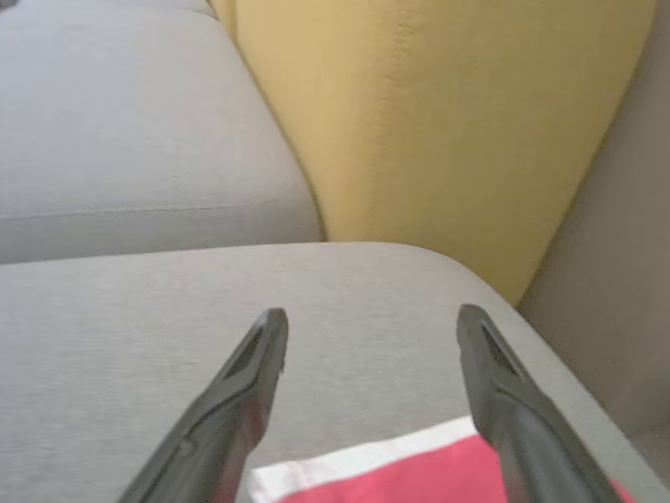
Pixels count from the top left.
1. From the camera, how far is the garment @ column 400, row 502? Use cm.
17.7 centimetres
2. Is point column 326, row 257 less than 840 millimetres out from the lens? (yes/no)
Yes
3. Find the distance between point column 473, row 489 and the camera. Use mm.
184 millimetres
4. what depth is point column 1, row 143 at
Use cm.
46.2 centimetres
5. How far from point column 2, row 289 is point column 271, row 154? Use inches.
13.7 inches
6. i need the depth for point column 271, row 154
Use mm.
561 millimetres
